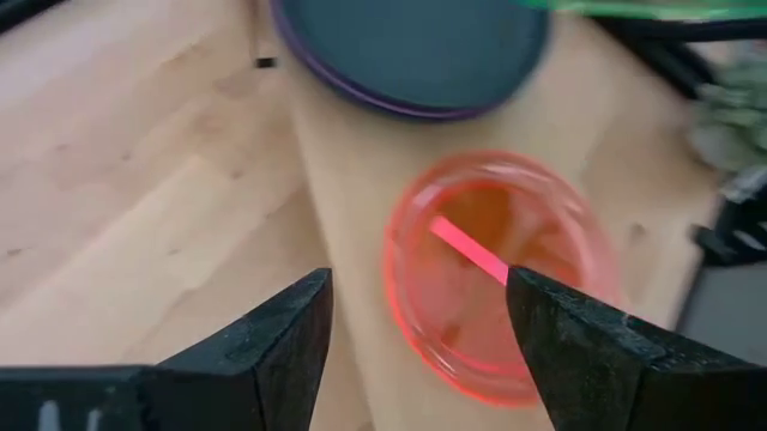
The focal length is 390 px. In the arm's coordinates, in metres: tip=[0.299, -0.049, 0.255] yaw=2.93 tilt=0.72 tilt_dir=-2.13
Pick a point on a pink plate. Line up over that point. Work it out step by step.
Pink plate: pixel (497, 275)
Going straight down, the gripper lands at: (344, 318)
Gap right in the image ≈ 0.099 m
Gap up in the image ≈ 0.028 m
Image right, in the arm's axes = (cos(yaw), sin(yaw)) = (cos(2.93), sin(2.93)) = (-0.978, 0.210)
Image up, in the arm's axes = (-sin(yaw), cos(yaw)) = (-0.210, -0.978)
Move = gap right × image right + gap up × image up = 0.099 × (-0.978, 0.210) + 0.028 × (-0.210, -0.978) = (-0.103, -0.007) m
Target = tip + move = (0.299, -0.049) + (-0.103, -0.007) = (0.196, -0.056) m
Distance to move = √((-0.103)² + (-0.007)²) = 0.103 m
Already lined up (within 0.02 m)? 0.103 ≥ 0.02, so no
